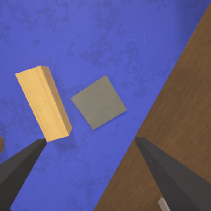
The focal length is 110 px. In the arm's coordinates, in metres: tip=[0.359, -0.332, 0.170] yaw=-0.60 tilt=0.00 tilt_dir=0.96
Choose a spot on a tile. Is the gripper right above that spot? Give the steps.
Tile: at (99, 103)
Where the gripper would land: (92, 107)
Gap right in the image ~ 0.013 m
Gap up in the image ~ 0.010 m
Image right, in the arm's axes = (cos(yaw), sin(yaw)) = (cos(-0.60), sin(-0.60)) = (0.825, -0.565)
Image up, in the arm's axes = (-sin(yaw), cos(yaw)) = (0.565, 0.825)
Move = gap right * image right + gap up * image up = 0.013 * (0.825, -0.565) + 0.010 * (0.565, 0.825) = (0.016, 0.001) m
Goal = tip + move = (0.359, -0.332) + (0.016, 0.001) = (0.375, -0.331) m
Length of the move = sqrt(0.016**2 + 0.001**2) = 0.016 m
Lined up (within 0.02 m)? 0.016 < 0.02, so yes
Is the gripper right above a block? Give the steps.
Block: at (45, 102)
Where the gripper would land: (92, 107)
Gap right in the image ~ -0.082 m
Gap up in the image ~ 0.020 m
Image right, in the arm's axes = (cos(yaw), sin(yaw)) = (cos(-0.60), sin(-0.60)) = (0.825, -0.565)
Image up, in the arm's axes = (-sin(yaw), cos(yaw)) = (0.565, 0.825)
Move = gap right * image right + gap up * image up = -0.082 * (0.825, -0.565) + 0.020 * (0.565, 0.825) = (-0.056, 0.063) m
Goal = tip + move = (0.359, -0.332) + (-0.056, 0.063) = (0.303, -0.269) m
Length of the move = sqrt((-0.056)**2 + 0.063**2) = 0.084 m
Lined up (within 0.02 m)? 0.084 >= 0.02, so no
